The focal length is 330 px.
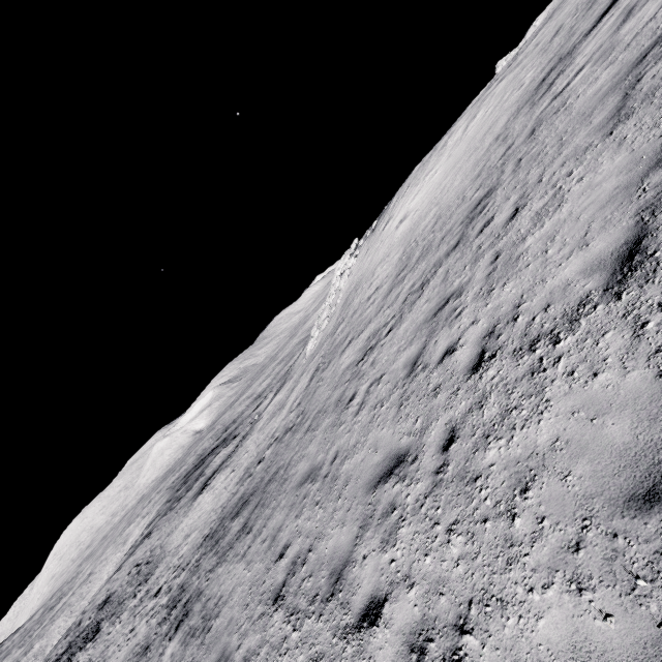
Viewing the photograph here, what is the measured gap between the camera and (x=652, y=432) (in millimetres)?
2619

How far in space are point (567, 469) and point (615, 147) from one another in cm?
552

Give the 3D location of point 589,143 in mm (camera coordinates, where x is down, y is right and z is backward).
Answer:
(-3591, 4937, -6332)

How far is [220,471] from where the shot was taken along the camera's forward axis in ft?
91.5

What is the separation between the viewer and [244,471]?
64.0 ft

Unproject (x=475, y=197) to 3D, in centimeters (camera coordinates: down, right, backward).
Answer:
(-431, 465, -1066)

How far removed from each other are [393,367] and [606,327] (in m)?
5.01

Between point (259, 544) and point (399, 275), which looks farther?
point (399, 275)

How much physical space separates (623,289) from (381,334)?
24.6 ft

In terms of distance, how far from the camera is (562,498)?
9.60 feet

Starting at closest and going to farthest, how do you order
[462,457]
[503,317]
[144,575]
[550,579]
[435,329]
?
[550,579] → [462,457] → [503,317] → [435,329] → [144,575]

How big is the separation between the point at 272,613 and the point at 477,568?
4.97 metres

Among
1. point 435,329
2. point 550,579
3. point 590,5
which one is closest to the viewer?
point 550,579

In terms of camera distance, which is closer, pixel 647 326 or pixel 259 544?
pixel 647 326

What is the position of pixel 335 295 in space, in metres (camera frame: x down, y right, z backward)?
(-2.80, 0.37, -26.00)

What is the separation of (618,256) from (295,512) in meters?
8.28

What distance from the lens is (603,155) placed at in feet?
18.4

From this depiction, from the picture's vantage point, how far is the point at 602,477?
2742 millimetres

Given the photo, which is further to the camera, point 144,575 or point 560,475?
point 144,575

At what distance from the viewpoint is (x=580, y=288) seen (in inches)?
167

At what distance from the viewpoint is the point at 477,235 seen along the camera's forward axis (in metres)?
8.56

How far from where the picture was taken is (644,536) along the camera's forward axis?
2297 mm

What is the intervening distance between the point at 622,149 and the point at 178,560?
26497 mm
